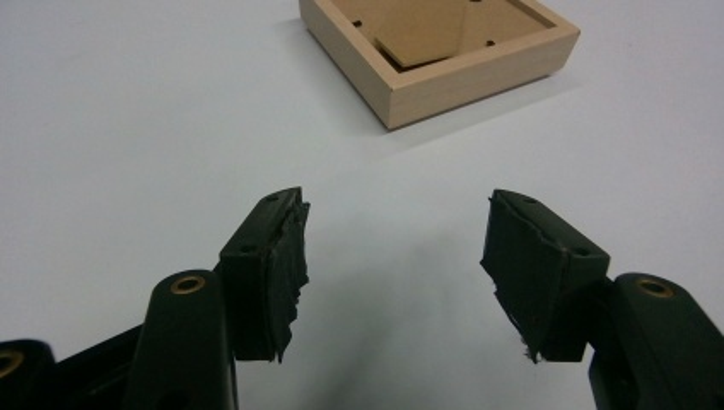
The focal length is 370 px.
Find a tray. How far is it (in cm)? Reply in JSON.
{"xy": [477, 72], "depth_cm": 19.0}
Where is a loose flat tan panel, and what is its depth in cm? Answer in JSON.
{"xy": [422, 40], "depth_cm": 19.3}
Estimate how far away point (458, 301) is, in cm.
14.4
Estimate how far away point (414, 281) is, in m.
0.149
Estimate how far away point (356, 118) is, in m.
0.204
